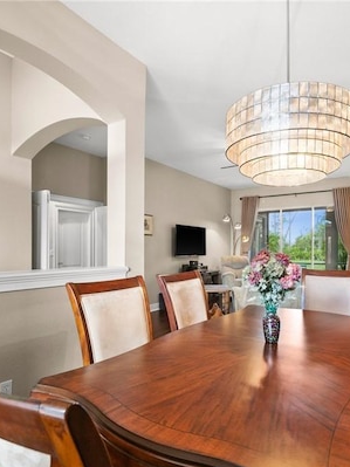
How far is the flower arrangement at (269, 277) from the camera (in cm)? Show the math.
Edge pixels: (298, 264), (263, 305)
Physical size ~ 26.9 cm
Size in the image = sqrt((298 - 263)**2 + (305 - 264)**2) = 54 px
Focal length ~ 310 px
Distance from the camera = focal length * physical size / size in the image = 310 * 26.9 / 54 = 154.4 cm
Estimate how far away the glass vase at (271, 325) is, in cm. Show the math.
Edge pixels: (271, 301), (271, 344)
Physical size ~ 21.2 cm
Size in the image = 344 - 301 = 43 px
Distance from the camera = focal length * physical size / size in the image = 310 * 21.2 / 43 = 152.8 cm
